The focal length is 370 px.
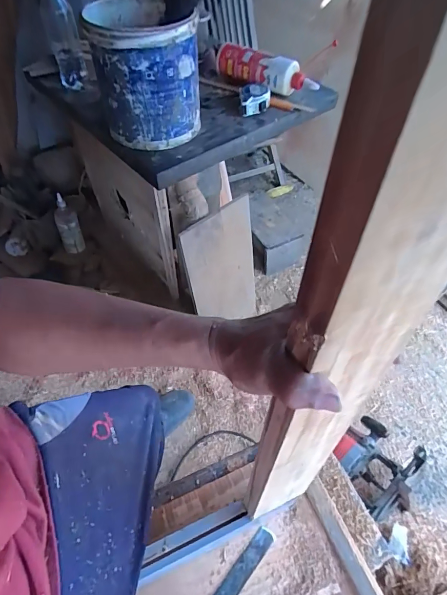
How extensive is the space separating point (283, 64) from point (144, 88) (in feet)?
1.055

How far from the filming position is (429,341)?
1.419 metres

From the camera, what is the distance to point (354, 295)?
0.591 feet

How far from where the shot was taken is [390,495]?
942 mm

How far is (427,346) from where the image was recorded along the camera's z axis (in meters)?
1.405

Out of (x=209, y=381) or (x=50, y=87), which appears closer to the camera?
(x=50, y=87)

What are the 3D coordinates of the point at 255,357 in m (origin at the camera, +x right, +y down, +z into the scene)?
(0.022, 0.042, 0.258)

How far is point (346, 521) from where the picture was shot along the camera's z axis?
65.0 centimetres

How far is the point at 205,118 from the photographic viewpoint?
30.07 inches

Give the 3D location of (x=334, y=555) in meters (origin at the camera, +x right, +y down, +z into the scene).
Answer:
(0.178, 0.414, 0.595)

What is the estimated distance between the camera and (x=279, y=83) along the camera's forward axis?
76.4cm

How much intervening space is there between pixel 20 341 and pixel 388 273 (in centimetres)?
29.5

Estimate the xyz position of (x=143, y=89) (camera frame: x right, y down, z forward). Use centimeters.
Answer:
(-12.9, -33.5, 60.0)

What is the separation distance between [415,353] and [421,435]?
311 millimetres

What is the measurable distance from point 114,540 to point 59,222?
1350 millimetres

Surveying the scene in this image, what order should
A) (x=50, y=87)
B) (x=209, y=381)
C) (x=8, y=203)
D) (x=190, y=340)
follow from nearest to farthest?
(x=190, y=340)
(x=50, y=87)
(x=209, y=381)
(x=8, y=203)

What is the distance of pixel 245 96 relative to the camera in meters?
0.722

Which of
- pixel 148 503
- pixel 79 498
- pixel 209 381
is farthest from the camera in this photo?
pixel 209 381

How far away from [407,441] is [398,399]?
13.9cm

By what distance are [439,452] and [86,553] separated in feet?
3.731

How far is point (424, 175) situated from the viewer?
13.8 centimetres

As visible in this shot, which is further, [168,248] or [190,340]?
[168,248]
